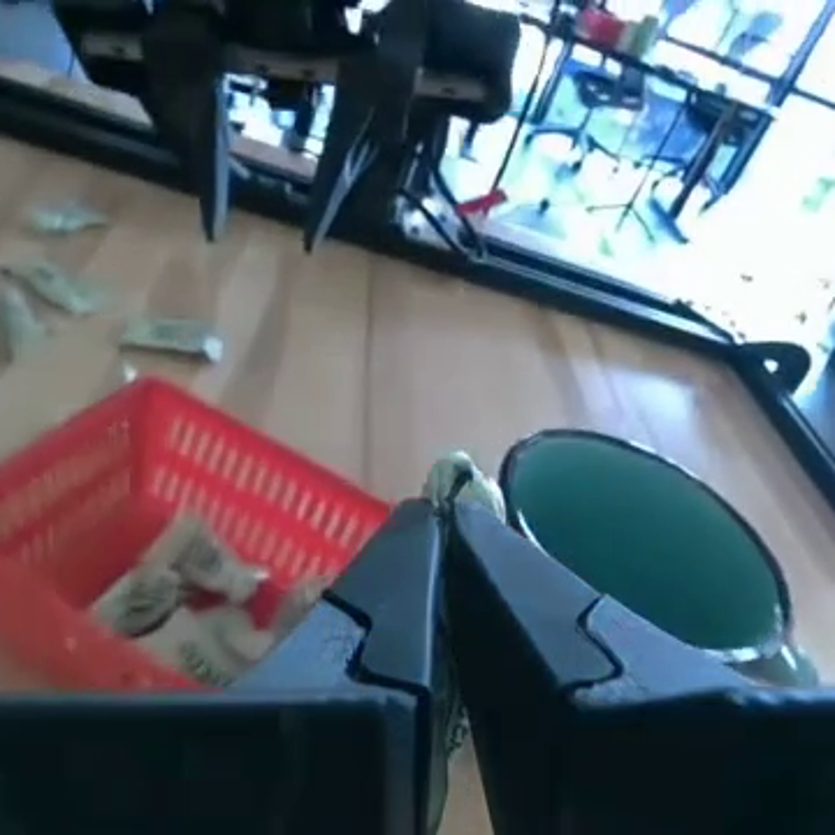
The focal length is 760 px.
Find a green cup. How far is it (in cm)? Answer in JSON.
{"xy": [618, 513], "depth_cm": 30.9}
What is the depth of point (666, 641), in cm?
6.8
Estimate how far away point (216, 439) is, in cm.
30.8
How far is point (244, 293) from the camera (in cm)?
50.6
